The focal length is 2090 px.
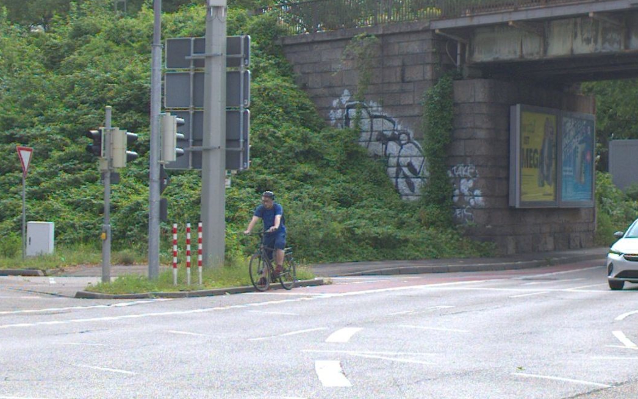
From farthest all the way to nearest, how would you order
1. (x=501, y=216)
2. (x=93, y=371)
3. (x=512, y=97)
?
(x=512, y=97)
(x=501, y=216)
(x=93, y=371)

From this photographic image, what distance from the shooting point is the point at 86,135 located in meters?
63.2

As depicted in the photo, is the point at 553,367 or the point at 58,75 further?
the point at 58,75

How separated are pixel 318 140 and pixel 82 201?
24.1 feet

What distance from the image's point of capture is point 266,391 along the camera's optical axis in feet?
69.3

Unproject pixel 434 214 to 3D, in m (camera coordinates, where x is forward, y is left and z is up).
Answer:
(57.53, -3.17, -0.41)

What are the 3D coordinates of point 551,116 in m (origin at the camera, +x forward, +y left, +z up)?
(60.85, -6.75, 2.39)

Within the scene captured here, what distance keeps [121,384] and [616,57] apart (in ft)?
108

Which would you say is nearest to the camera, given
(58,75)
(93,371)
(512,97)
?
(93,371)

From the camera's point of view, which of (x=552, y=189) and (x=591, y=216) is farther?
(x=591, y=216)

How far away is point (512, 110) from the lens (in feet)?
188

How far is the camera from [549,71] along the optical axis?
55.4 metres

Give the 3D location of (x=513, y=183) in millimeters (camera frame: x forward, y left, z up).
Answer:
(57253, -5315, 443)

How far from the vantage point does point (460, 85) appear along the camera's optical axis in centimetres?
5815

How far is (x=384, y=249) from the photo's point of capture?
178 ft

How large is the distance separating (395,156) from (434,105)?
248cm

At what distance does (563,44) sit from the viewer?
5462 cm

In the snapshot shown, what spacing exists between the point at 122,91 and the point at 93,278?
13144 mm

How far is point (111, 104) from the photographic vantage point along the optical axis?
63682mm

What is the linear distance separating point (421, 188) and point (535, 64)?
5.16m

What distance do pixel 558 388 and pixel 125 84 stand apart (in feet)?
149

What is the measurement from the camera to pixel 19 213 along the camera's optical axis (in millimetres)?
59702
